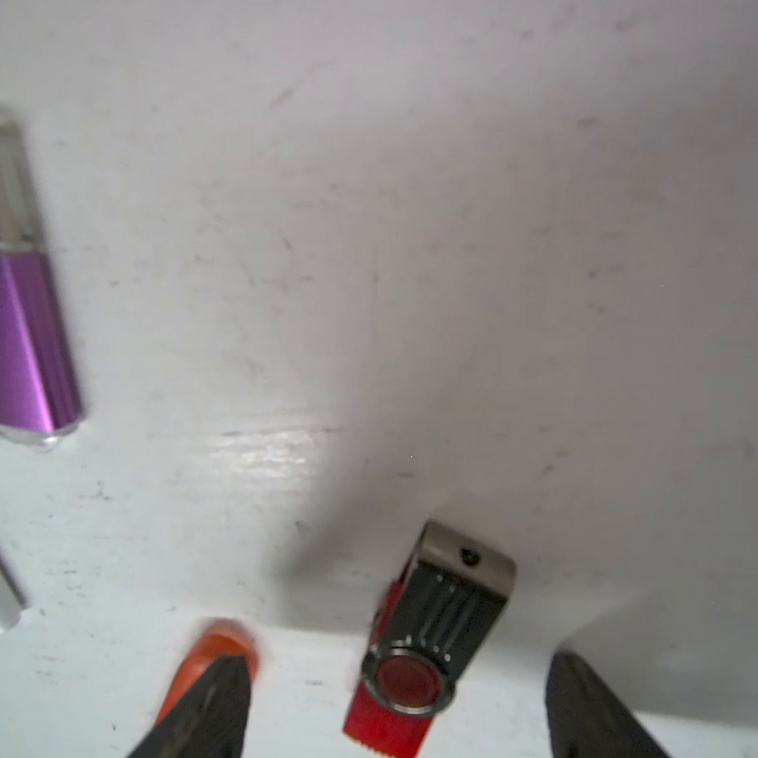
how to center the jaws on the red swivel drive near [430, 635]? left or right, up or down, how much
Right by 0.8 cm, then up by 1.6 cm.

